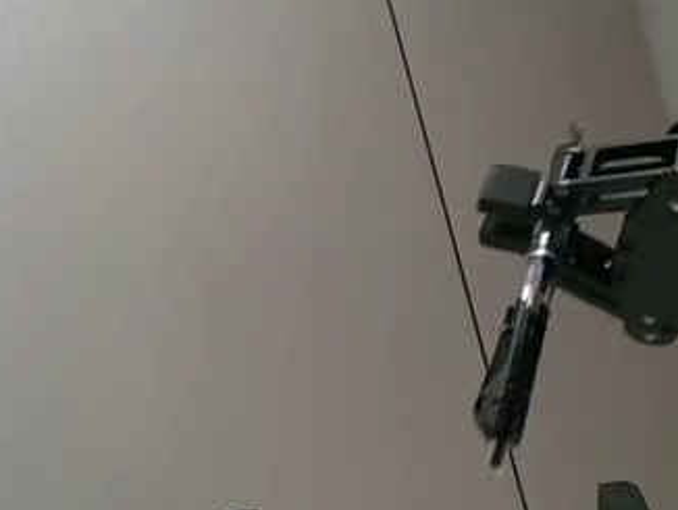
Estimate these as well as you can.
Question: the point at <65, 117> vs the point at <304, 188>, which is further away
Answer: The point at <304, 188>.

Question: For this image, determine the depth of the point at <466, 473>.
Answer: 21.7 inches.

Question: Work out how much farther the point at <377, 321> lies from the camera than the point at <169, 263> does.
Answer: 3.4 inches.

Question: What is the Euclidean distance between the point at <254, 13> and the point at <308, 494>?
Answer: 11.9 inches.

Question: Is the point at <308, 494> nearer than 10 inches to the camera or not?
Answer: No.

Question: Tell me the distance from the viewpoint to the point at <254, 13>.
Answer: 21.1 inches.

